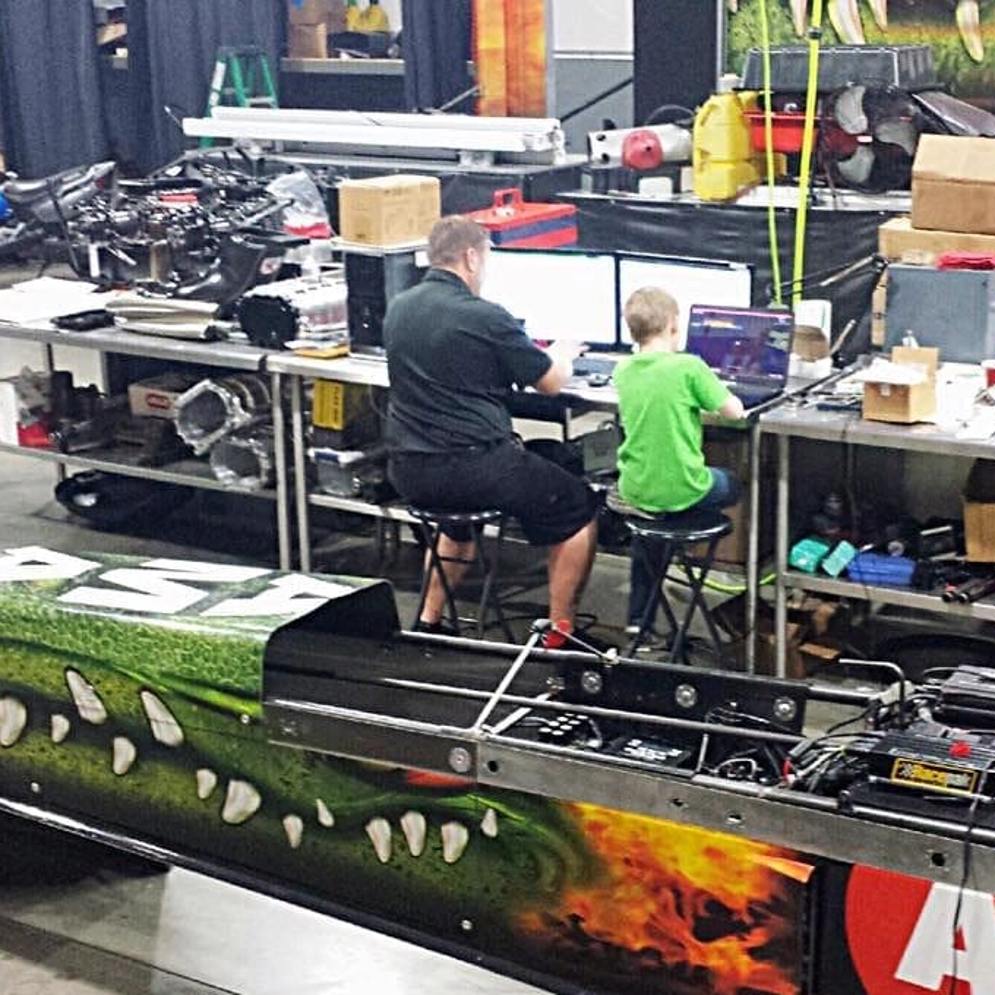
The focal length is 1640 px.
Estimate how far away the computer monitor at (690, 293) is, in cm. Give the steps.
Edge pixels: (618, 293), (751, 303)
Real size ≈ 39.0 cm
Size in pixels = √((751 − 618)² + (303 − 293)²) = 133 px
Distance from the camera = focal length × real size / size in pixels = 1640 × 39.0 / 133 = 480.9 cm
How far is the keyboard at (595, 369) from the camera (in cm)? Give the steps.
Edge pixels: (573, 367), (615, 367)
Real size ≈ 12.5 cm
Size in pixels = 615 − 573 = 42 px
Distance from the camera = focal length × real size / size in pixels = 1640 × 12.5 / 42 = 488.1 cm
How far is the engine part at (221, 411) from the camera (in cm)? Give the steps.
Edge pixels: (177, 434), (266, 384)
Real size ≈ 33.7 cm
Size in pixels = √((266 − 177)² + (434 − 384)²) = 102 px
Distance from the camera = focal length × real size / size in pixels = 1640 × 33.7 / 102 = 541.8 cm
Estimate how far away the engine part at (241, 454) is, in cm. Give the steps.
Edge pixels: (207, 458), (274, 458)
Real size ≈ 21.7 cm
Size in pixels = 274 − 207 = 67 px
Distance from the camera = focal length × real size / size in pixels = 1640 × 21.7 / 67 = 531.2 cm
